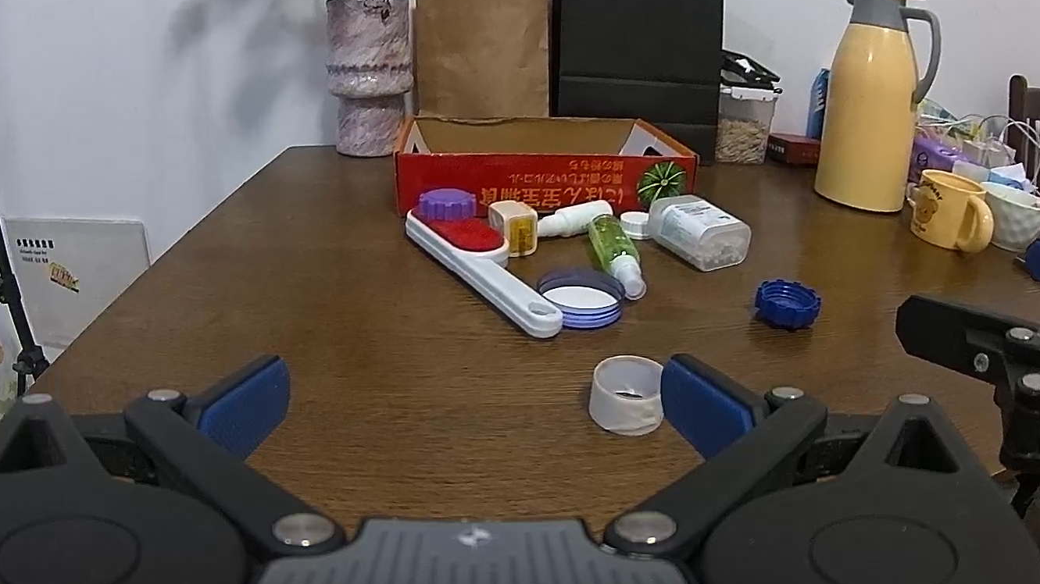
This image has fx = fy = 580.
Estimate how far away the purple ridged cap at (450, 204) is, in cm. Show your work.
Real span ~ 5.2 cm
Edge pixels: (417, 204), (475, 204)
Apparent span = 475 - 417 = 58 px
Depth = focal length * real span / apparent span = 580 * 5.2 / 58 = 52.0 cm
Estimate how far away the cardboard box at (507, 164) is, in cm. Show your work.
Real span ~ 32.2 cm
Edge pixels: (395, 164), (697, 164)
Apparent span = 697 - 395 = 302 px
Depth = focal length * real span / apparent span = 580 * 32.2 / 302 = 61.8 cm
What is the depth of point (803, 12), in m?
0.876
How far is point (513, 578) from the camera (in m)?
0.052
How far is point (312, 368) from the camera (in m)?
0.351
